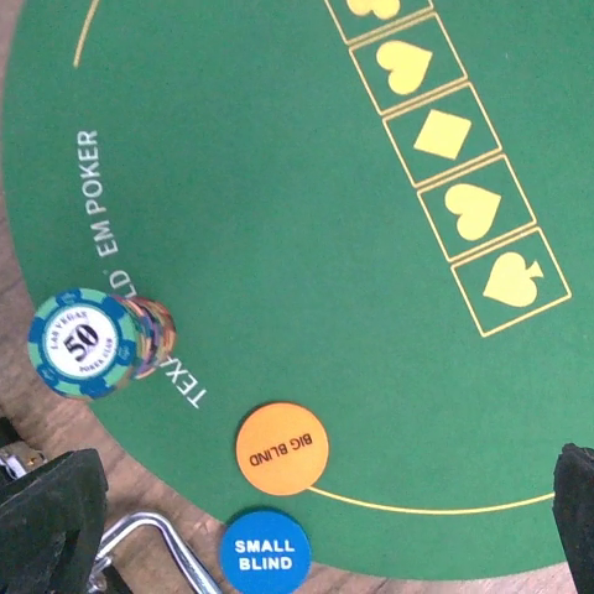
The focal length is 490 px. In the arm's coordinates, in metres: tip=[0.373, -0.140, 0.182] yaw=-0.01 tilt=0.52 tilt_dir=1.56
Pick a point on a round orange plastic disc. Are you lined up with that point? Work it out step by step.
Round orange plastic disc: at (281, 439)
Going straight down, the gripper lands at: (328, 390)
Offset right in the picture ≈ -0.025 m
Offset up in the picture ≈ -0.026 m
Picture right, in the arm's axes = (cos(yaw), sin(yaw)) = (cos(-0.01), sin(-0.01)) = (1.000, -0.010)
Picture up, in the arm's axes = (-sin(yaw), cos(yaw)) = (0.010, 1.000)
Move = offset right × picture right + offset up × picture up = -0.025 × (1.000, -0.010) + (-0.026) × (0.010, 1.000) = (-0.025, -0.026) m
Goal = tip + move = (0.373, -0.140) + (-0.025, -0.026) = (0.348, -0.166) m
Distance to move = √((-0.025)² + (-0.026)²) = 0.036 m
Lined up (within 0.02 m)? 0.036 ≥ 0.02, so no
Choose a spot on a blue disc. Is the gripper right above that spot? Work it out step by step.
Blue disc: at (265, 547)
Going straight down, the gripper lands at: (328, 390)
Offset right in the picture ≈ -0.034 m
Offset up in the picture ≈ -0.082 m
Picture right, in the arm's axes = (cos(yaw), sin(yaw)) = (cos(-0.01), sin(-0.01)) = (1.000, -0.010)
Picture up, in the arm's axes = (-sin(yaw), cos(yaw)) = (0.010, 1.000)
Move = offset right × picture right + offset up × picture up = -0.034 × (1.000, -0.010) + (-0.082) × (0.010, 1.000) = (-0.035, -0.082) m
Goal = tip + move = (0.373, -0.140) + (-0.035, -0.082) = (0.338, -0.222) m
Distance to move = √((-0.035)² + (-0.082)²) = 0.089 m
Lined up (within 0.02 m)? 0.089 ≥ 0.02, so no
